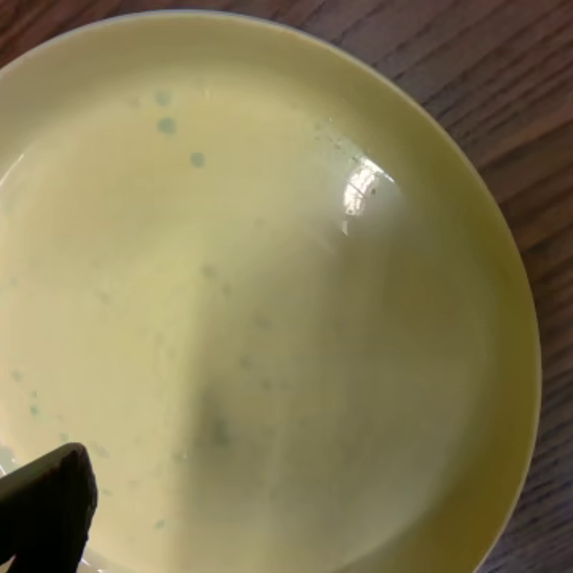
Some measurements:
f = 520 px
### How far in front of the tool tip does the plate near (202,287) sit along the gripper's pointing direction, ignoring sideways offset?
Approx. 73 mm.

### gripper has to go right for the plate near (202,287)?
Nope.

